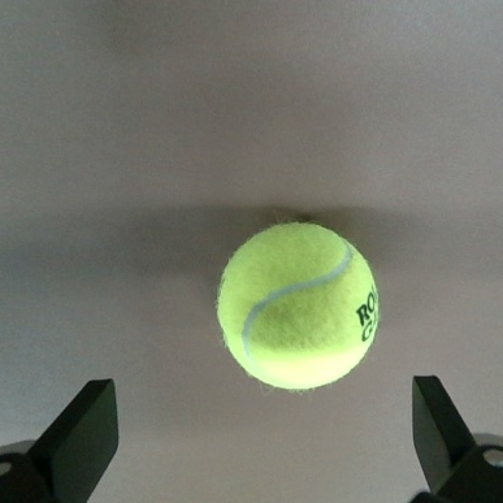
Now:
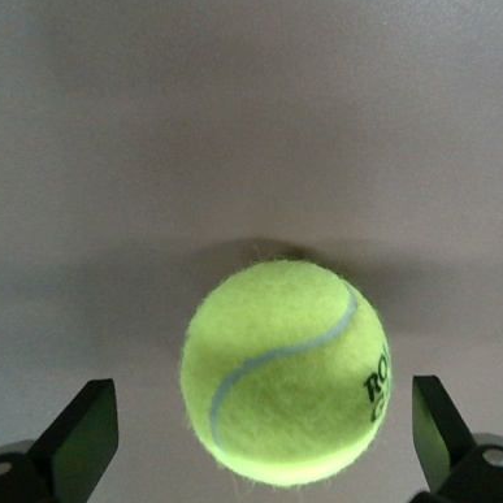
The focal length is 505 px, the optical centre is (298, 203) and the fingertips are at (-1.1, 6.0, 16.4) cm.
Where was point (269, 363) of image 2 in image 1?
[286, 295]
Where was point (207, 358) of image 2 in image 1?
[239, 293]
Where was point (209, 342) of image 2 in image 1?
[241, 281]
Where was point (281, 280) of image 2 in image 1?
[294, 236]
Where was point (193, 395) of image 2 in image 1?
[228, 321]
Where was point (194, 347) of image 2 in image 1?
[229, 286]
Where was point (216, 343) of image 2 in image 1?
[246, 282]
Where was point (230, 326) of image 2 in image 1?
[257, 269]
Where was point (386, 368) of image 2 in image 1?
[374, 302]
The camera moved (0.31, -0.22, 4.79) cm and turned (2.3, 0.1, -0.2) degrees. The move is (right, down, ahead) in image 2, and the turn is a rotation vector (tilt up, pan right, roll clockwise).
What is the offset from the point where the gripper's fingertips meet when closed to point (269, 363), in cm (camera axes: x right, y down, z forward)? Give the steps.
Match in image 1: (286, 295)
Lens distortion: small
Without the rotation = (286, 295) rotated by (-2.3, -0.1, 0.2) degrees = (285, 316)
Disparity in y = 316 − 363 = -47 px
Pixels from centre = 316 − 203 = 113 px
Depth = (focal length × move down − pixels from centre × move ahead) ÷ disparity = (505 × (-0.22) − 113 × 4.79) ÷ (-47) = (-111.1 − 541.27) ÷ (-47) = -652.37 ÷ (-47) = 13.9 cm
Right of the camera = (x − centre x) × depth ÷ focal length = (269 − 298) × 13.9 ÷ 505 = -0.8 cm
Down from the camera = (y − centre y) × depth ÷ focal length = (363 − 203) × 13.9 ÷ 505 = 4.4 cm
Offset = (right, down, depth) − fingertips = (-0.8, 4.4, 13.9) − (-1.1, 6.0, 16.4) = (0.3, -1.6, -2.5) cm
Is that point where the fingertips would close? no
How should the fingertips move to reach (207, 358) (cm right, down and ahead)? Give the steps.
Match in image 1: (239, 293)
Lens distortion: small
Without the rotation = (239, 293) rotated by (-2.3, -0.1, 0.2) degrees = (237, 314)
Disparity in y = 314 − 358 = -44 px
Pixels from centre = 314 − 203 = 111 px
Depth = (focal length × move down − pixels from centre × move ahead) ÷ disparity = (505 × (-0.22) − 111 × 4.79) ÷ (-44) = (-111.1 − 531.69) ÷ (-44) = -642.79 ÷ (-44) = 14.6 cm
Right of the camera = (x − centre x) × depth ÷ focal length = (207 − 298) × 14.6 ÷ 505 = -2.6 cm
Down from the camera = (y − centre y) × depth ÷ focal length = (358 − 203) × 14.6 ÷ 505 = 4.5 cm
Offset = (right, down, depth) − fingertips = (-2.6, 4.5, 14.6) − (-1.1, 6.0, 16.4) = (-1.5, -1.5, -1.8) cm
Is that point where the fingertips would close? maybe
